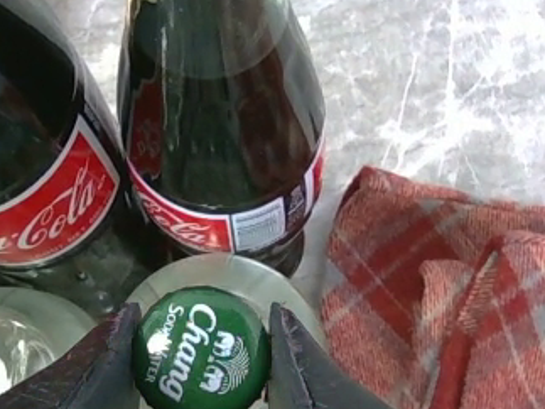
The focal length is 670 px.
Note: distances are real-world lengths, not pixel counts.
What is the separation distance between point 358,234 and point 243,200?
153 millimetres

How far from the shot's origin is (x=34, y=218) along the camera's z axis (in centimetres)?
16.2

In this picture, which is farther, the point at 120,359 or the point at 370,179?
the point at 370,179

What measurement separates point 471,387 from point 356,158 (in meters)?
0.124

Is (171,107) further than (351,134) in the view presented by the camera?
No

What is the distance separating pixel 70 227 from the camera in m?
0.179

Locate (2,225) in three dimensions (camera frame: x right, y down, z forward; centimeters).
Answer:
(-6.6, 0.5, 15.7)

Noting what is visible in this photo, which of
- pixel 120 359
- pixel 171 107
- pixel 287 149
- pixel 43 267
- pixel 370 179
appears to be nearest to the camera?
pixel 120 359

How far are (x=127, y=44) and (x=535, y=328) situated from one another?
207mm

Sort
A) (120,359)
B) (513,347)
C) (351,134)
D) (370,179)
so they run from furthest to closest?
(351,134), (370,179), (513,347), (120,359)

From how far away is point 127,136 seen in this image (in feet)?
0.554

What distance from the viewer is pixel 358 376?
28.4cm

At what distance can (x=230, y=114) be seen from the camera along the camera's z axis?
0.142m

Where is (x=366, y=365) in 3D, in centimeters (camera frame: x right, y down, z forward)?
(4.1, 7.0, 28.8)

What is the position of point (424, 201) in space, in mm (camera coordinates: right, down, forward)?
(69, -1, 309)

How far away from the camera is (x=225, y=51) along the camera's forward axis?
127mm

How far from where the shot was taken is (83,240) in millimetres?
194

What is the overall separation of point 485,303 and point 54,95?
0.654 feet

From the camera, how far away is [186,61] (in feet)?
0.423

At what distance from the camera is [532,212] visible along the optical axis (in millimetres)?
314

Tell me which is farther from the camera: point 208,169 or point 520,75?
point 520,75

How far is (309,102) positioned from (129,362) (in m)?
0.075

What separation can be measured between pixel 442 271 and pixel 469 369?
4.5 cm
